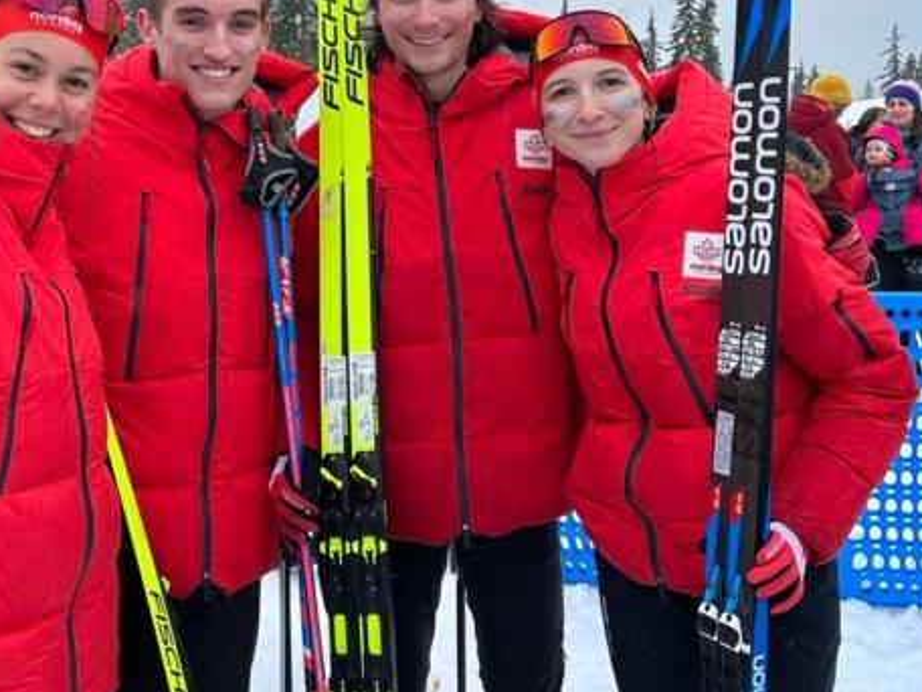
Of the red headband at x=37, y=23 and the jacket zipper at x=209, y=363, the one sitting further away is the jacket zipper.
